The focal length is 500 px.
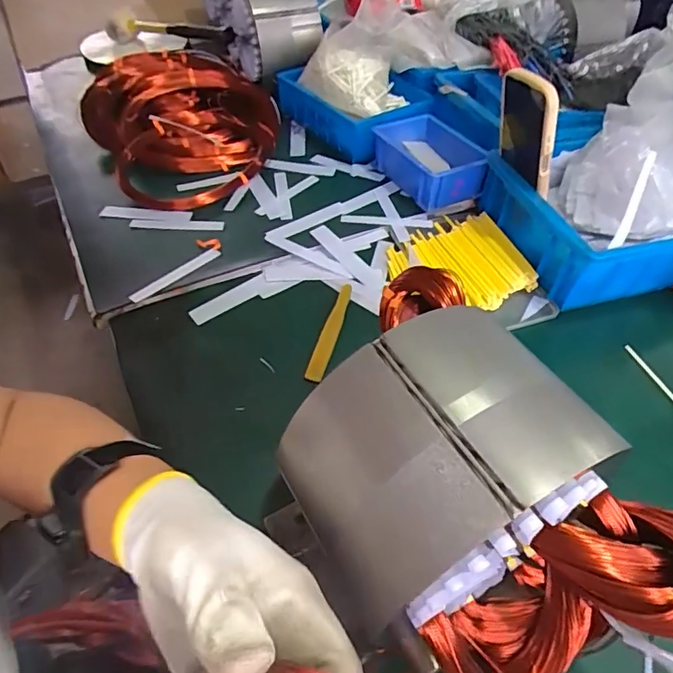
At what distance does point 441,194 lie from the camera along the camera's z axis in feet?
2.047

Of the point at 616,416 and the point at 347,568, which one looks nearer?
the point at 347,568

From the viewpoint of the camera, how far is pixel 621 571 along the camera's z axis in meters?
0.223

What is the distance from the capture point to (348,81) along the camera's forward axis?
2.274ft

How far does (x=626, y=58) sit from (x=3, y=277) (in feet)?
6.213

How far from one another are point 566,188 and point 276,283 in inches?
13.86

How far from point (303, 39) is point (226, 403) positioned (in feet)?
2.028

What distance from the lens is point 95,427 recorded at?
0.361 m

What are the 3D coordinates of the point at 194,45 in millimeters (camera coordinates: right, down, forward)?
(-256, -526, 903)

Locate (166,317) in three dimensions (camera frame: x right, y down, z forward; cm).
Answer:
(-17.3, -2.0, 51.0)

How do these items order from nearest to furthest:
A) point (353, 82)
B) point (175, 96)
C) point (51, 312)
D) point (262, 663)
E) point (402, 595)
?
1. point (262, 663)
2. point (402, 595)
3. point (353, 82)
4. point (175, 96)
5. point (51, 312)

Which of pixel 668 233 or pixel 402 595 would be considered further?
pixel 668 233

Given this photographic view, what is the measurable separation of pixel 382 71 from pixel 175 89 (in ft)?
1.018

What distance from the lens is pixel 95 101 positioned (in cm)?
73.9

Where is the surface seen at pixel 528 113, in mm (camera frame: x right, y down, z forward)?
(249, -289, 647)

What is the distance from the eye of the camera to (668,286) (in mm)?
564

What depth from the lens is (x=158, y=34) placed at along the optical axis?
36.72 inches

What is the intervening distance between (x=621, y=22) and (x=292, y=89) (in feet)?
1.980

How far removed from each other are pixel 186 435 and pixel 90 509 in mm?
140

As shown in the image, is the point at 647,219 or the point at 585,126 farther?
the point at 585,126

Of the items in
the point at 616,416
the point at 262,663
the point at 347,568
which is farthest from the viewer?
the point at 616,416

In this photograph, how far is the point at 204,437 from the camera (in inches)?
16.85

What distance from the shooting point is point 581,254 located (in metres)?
0.473
